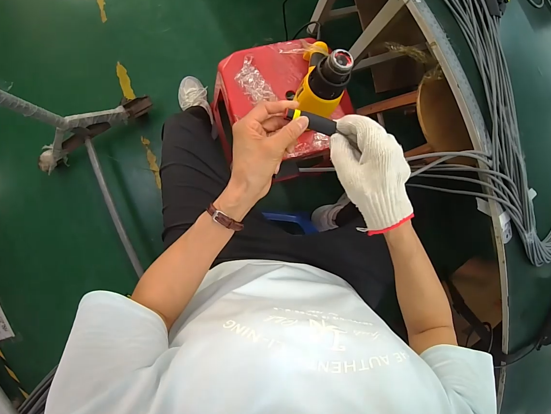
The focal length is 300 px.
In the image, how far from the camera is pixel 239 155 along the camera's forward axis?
340 millimetres

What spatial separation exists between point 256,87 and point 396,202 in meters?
0.413

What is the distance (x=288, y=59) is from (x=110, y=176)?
31.24 inches

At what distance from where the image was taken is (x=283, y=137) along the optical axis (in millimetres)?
329

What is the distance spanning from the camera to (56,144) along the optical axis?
75.7cm

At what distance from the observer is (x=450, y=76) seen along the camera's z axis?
0.372 metres

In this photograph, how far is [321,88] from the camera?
1.419ft

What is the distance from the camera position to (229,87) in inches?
23.59

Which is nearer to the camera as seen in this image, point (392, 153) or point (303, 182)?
point (392, 153)

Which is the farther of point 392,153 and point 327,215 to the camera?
point 327,215

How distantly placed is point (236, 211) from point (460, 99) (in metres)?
0.379

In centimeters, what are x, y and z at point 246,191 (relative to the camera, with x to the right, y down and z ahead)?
(-3.3, -1.7, 33.4)

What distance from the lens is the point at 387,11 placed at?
552mm

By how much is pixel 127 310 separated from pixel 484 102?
0.571 m

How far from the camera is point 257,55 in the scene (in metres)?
0.604

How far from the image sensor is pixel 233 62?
1.956 feet

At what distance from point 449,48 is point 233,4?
36.12 inches

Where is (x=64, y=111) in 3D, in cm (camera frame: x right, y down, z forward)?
(-97.8, -44.0, 107.8)

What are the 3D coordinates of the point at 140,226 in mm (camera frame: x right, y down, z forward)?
(-509, 79, 1041)

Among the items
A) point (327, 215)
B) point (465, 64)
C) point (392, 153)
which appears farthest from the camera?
point (327, 215)

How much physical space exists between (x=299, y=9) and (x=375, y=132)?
102.9cm

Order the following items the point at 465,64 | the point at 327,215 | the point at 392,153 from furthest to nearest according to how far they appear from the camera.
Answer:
the point at 327,215
the point at 465,64
the point at 392,153
